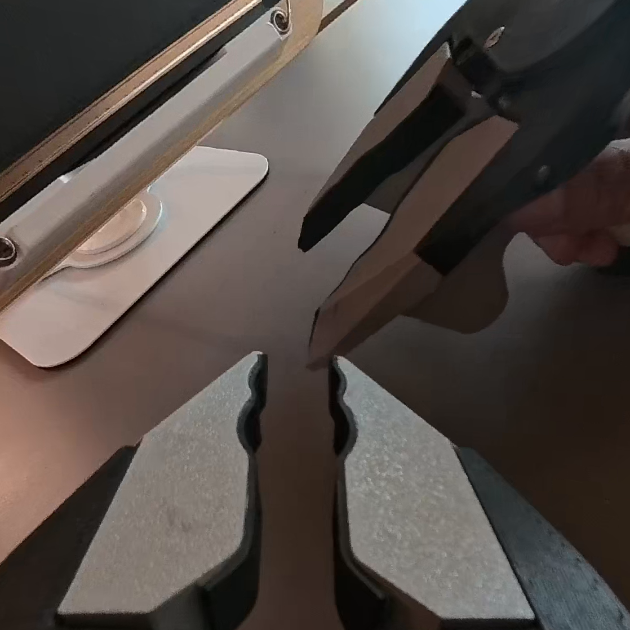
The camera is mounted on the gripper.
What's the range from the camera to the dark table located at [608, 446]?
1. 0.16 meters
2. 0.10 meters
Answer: 1.
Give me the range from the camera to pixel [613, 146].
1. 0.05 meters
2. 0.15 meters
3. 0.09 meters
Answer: 2.
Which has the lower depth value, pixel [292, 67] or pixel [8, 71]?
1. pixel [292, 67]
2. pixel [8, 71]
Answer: 2.
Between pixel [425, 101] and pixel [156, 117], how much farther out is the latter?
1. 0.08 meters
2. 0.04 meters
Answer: 2.
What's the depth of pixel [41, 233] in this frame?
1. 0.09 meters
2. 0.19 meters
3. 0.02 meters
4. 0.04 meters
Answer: 2.
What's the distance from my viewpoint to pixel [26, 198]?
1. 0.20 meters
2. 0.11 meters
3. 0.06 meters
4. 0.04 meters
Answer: 1.
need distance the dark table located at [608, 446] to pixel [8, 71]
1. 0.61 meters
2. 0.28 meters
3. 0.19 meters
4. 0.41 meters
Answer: 2.
